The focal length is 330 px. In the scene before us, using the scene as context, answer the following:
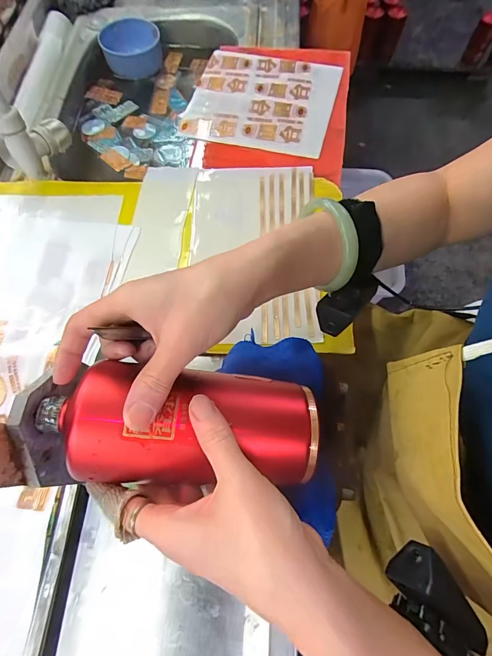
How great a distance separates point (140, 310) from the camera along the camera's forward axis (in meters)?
0.210

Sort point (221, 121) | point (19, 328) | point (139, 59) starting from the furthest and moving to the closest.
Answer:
point (139, 59) → point (221, 121) → point (19, 328)

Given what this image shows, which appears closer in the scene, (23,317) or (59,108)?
(23,317)

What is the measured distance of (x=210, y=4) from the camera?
647 mm

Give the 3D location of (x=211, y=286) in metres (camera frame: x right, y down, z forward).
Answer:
(-0.021, -0.025, 0.201)

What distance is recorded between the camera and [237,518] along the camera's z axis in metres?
0.171

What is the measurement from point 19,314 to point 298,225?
0.343 meters

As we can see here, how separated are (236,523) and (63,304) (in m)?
0.335

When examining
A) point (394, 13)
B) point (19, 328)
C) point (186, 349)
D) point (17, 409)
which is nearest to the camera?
point (186, 349)

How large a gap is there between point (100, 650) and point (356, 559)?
0.879 feet

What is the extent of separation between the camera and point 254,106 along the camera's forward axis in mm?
509

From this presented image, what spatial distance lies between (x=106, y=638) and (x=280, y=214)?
467 mm

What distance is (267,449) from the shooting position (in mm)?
239

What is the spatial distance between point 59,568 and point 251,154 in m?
0.518

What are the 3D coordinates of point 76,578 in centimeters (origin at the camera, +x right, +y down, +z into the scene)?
(-15.2, 22.4, 29.7)

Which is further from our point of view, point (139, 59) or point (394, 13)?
point (394, 13)

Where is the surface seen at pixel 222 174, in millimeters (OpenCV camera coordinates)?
(-32, -212, 457)

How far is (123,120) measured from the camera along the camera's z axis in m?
0.591

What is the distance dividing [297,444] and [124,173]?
0.518 metres

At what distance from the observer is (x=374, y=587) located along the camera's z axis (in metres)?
0.368

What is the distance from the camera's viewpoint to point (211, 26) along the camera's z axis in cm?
64.1

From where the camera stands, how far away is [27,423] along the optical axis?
0.227 meters

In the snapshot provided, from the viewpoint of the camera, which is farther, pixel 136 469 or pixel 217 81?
pixel 217 81
